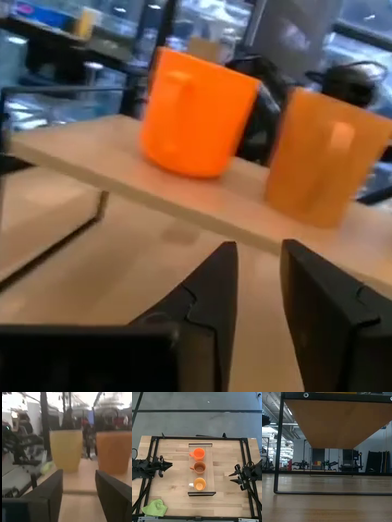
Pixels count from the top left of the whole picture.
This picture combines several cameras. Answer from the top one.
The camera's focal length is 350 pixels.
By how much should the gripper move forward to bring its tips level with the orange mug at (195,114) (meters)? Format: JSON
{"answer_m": 0.169}
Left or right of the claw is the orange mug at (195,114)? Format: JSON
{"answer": "left"}
